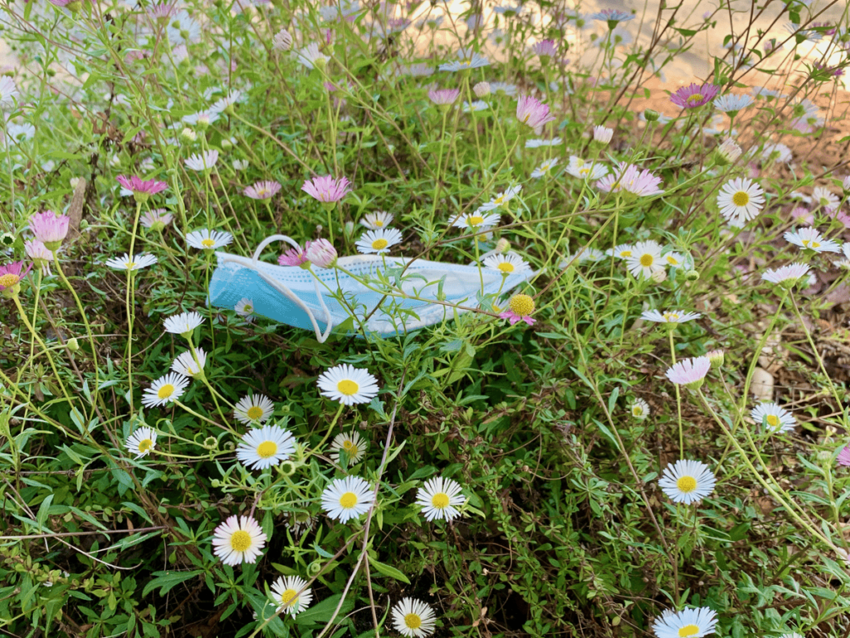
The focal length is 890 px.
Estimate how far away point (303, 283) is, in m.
0.444
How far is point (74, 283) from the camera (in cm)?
46.6
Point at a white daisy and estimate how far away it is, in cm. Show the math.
Position in the image: (348, 385)
Edge pixels: (318, 380), (378, 389)
Apparent size = √((378 - 318)² + (389 - 380)²) = 61 px
True size ≈ 2.5 cm
Distance from the camera = focal length × true size / apparent size = 890 × 2.5 / 61 = 36.5 cm
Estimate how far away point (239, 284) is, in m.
0.426
